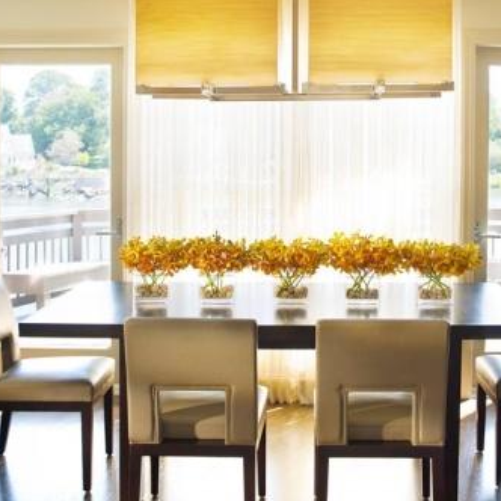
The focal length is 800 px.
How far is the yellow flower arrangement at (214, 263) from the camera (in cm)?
340.6
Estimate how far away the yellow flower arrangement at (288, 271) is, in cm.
344.1
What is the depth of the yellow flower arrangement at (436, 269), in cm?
340.8
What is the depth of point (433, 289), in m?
3.572
